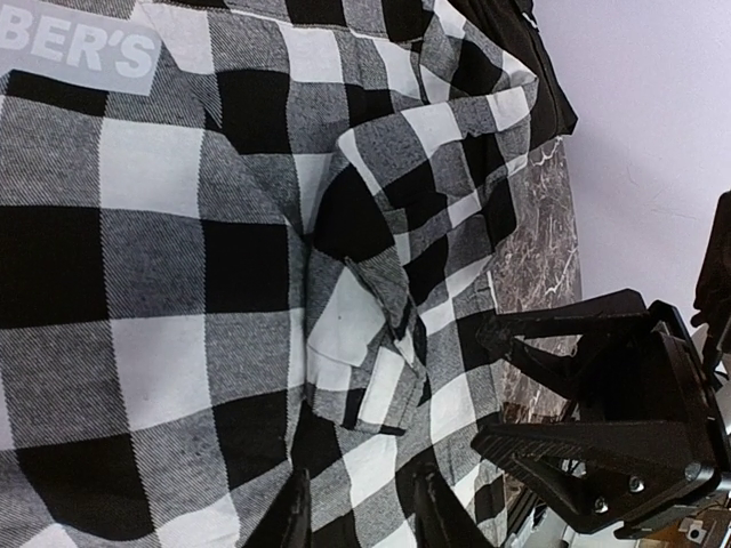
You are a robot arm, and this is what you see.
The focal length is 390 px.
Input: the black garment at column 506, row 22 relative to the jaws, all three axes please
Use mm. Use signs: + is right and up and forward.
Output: 138, 184, 307
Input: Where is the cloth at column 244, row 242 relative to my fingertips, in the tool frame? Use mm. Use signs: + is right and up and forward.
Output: -45, 39, 75
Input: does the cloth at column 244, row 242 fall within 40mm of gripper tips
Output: no
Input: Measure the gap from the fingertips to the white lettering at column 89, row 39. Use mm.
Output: 162
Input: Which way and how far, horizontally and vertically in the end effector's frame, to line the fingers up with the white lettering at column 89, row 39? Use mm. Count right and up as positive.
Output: -92, 121
